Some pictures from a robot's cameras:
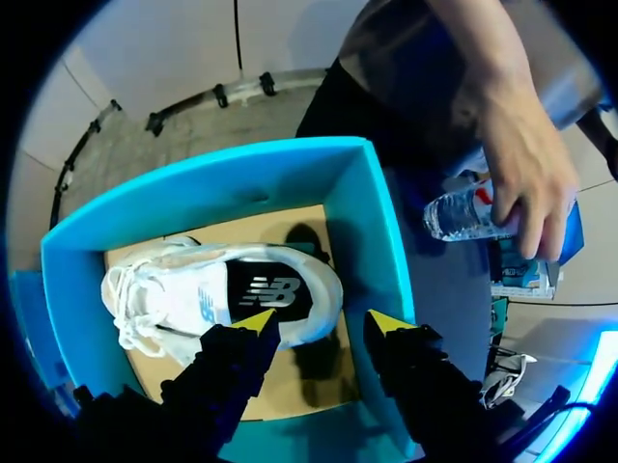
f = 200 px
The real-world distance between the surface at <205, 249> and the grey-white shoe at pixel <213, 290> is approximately 3.2 centimetres.
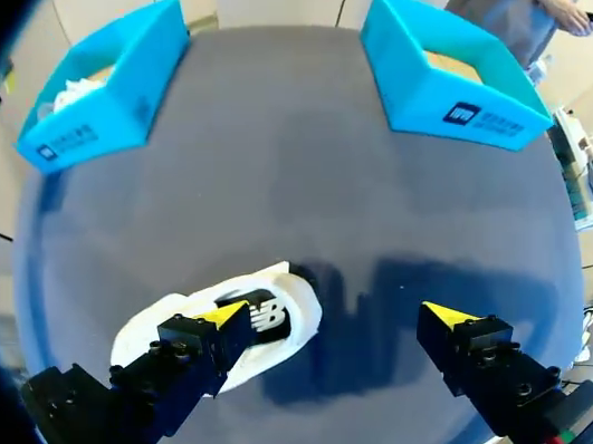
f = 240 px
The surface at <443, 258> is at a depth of 28.9 centimetres.
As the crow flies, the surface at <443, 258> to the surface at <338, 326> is 18.0 centimetres.
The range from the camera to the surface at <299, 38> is 39.6 centimetres.
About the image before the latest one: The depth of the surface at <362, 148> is 11.9 centimetres.
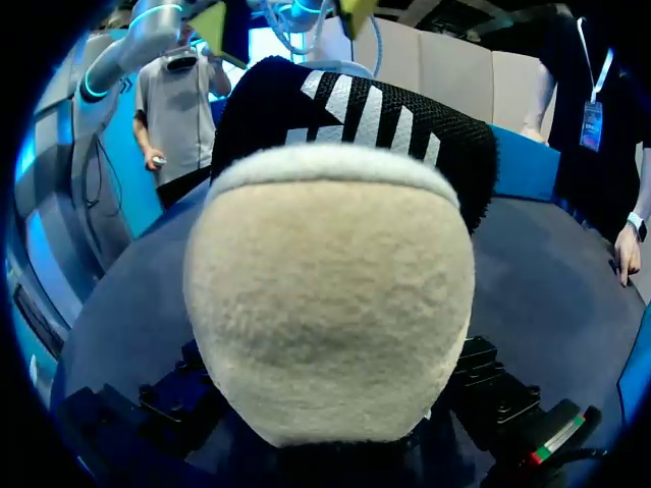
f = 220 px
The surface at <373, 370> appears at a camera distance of 4.1 centimetres.
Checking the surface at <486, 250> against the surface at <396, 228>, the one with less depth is the surface at <396, 228>.
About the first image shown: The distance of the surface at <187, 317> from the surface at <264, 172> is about 12.5 centimetres.
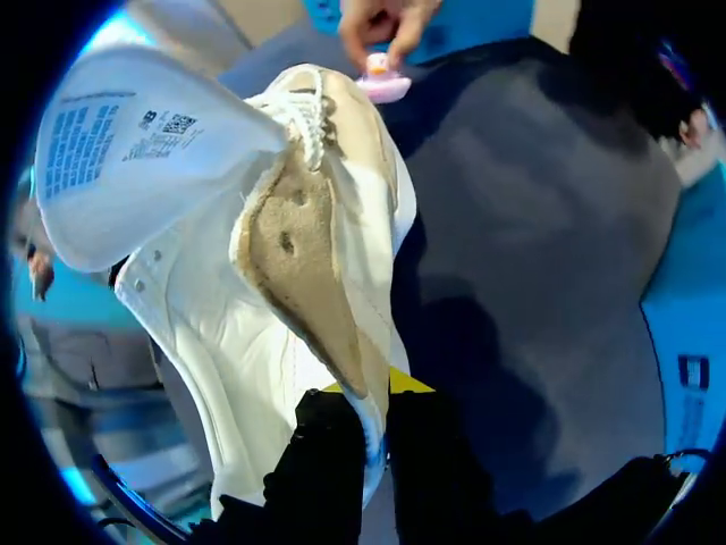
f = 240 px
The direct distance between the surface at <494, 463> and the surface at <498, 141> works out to 32.3 centimetres.
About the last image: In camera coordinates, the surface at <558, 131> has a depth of 18.1 centimetres.
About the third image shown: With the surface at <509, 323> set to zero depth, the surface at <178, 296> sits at 5.7 centimetres.
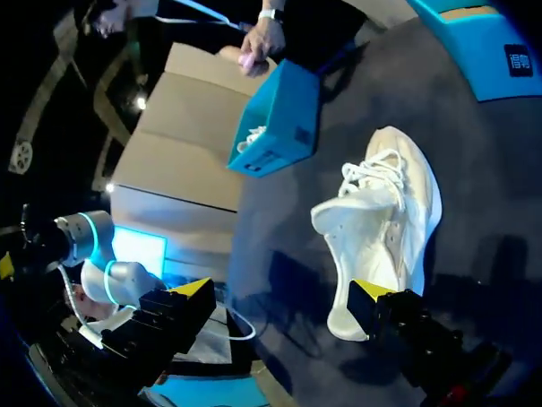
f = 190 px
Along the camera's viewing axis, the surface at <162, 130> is 174.1 centimetres out.
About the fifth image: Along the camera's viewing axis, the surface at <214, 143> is 198.8 centimetres out.
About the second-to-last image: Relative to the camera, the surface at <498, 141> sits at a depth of 19.6 centimetres.
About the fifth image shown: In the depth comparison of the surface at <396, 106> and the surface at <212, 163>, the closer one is the surface at <396, 106>.
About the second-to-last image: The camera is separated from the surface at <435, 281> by 19.5 centimetres.
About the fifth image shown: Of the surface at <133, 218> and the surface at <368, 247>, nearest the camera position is the surface at <368, 247>.
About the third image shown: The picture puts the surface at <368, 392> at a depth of 4.2 centimetres.
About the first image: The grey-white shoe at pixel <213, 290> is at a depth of 12.5 centimetres.
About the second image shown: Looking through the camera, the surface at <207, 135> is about 32.4 centimetres away.
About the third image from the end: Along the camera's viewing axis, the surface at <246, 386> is 4.3 centimetres out.
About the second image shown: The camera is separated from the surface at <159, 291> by 26.7 centimetres.
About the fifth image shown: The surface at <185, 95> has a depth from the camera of 183.2 centimetres.
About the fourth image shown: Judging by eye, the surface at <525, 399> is 16.2 centimetres from the camera.
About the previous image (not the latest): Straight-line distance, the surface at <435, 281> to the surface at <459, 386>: 9.3 centimetres.
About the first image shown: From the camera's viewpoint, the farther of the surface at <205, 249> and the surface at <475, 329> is the surface at <475, 329>.
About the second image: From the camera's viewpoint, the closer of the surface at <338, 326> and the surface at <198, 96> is the surface at <338, 326>.
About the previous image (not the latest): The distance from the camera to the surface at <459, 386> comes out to 17.9 centimetres.
